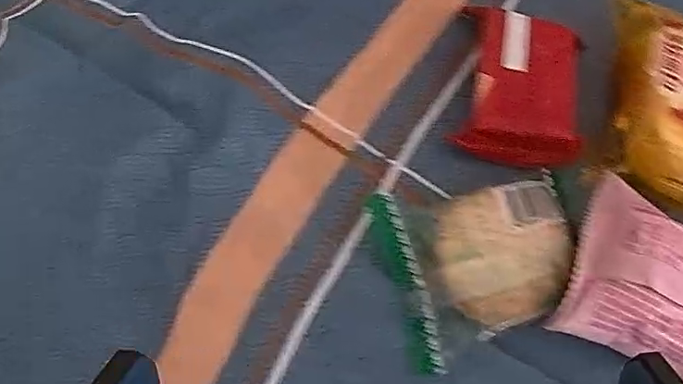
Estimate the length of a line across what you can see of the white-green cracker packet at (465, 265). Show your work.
Actual size ≈ 6.5 cm
Opposite edges: (398, 286), (572, 234)
Apparent size = sqrt((572 - 398)^2 + (286 - 234)^2) = 182 px
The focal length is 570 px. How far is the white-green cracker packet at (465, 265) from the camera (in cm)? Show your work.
Depth = focal length * actual size / apparent size = 570 * 6.5 / 182 = 20.4 cm
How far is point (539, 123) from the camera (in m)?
0.211
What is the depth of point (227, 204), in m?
0.216
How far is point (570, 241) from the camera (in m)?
0.198
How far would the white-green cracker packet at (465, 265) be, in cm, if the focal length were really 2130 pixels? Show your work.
Depth = focal length * actual size / apparent size = 2130 * 6.5 / 182 = 76.1 cm
